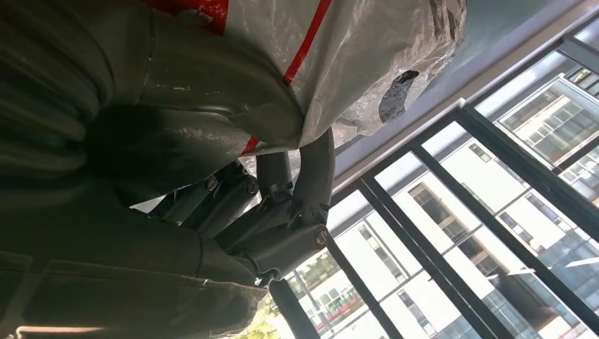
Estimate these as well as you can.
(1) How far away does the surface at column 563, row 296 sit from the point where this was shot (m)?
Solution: about 2.121 m
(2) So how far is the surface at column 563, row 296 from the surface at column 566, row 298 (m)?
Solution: about 0.017 m
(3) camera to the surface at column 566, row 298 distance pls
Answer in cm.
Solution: about 211.5 cm
